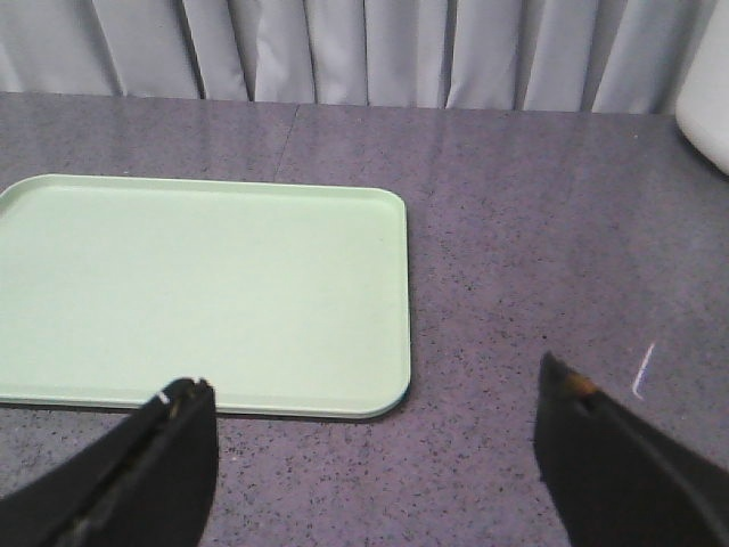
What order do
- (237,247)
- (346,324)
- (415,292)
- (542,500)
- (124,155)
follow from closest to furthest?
(542,500) < (346,324) < (415,292) < (237,247) < (124,155)

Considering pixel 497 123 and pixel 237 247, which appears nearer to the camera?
pixel 237 247

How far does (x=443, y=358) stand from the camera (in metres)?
0.39

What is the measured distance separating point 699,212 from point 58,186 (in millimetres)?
620

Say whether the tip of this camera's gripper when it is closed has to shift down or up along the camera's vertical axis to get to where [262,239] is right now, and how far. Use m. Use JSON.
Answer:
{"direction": "up", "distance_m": 0.050}

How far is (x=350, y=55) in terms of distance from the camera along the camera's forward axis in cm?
69.0

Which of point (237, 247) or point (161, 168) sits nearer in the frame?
point (237, 247)

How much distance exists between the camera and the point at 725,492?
0.07m

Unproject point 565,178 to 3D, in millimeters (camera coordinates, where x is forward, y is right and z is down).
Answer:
(591, 214, -86)

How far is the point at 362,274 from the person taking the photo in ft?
1.51

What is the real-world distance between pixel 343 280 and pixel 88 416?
202 millimetres

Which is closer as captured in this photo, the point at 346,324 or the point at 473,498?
the point at 473,498

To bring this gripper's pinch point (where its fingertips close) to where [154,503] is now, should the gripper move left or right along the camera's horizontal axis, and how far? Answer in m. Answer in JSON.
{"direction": "left", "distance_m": 0.035}

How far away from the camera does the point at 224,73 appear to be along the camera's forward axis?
28.06 inches

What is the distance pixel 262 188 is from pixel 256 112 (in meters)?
0.20

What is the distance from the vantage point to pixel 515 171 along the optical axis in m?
0.60

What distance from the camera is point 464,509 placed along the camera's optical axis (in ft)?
1.01

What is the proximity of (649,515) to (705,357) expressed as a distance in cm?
38.6

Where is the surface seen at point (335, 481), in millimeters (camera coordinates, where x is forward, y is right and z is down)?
(319, -14, 125)

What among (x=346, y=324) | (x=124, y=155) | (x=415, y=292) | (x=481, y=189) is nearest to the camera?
(x=346, y=324)

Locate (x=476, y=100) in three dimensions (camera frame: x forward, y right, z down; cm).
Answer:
(71.8, 14.7, -20.3)

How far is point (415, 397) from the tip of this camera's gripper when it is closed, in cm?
25.7

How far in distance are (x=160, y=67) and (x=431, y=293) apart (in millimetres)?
486

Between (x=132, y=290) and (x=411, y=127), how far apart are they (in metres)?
0.39

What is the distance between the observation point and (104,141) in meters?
0.64

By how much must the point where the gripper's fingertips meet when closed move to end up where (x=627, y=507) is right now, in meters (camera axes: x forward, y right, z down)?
(-0.037, 0.034, 0.003)

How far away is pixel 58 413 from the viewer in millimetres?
352
